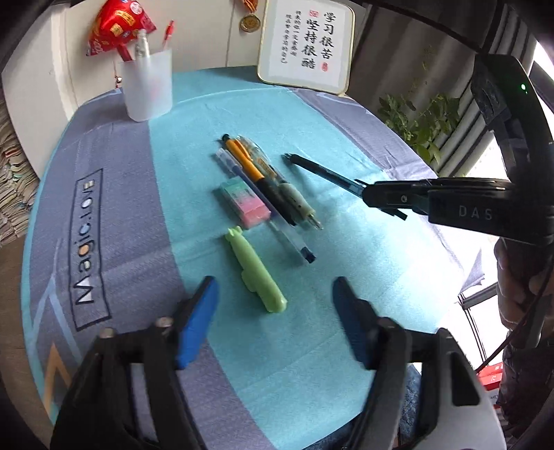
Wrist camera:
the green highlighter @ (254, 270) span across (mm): 18
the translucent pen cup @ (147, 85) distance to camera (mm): 184
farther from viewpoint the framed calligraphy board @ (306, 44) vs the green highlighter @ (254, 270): framed calligraphy board
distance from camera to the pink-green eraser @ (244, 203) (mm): 163
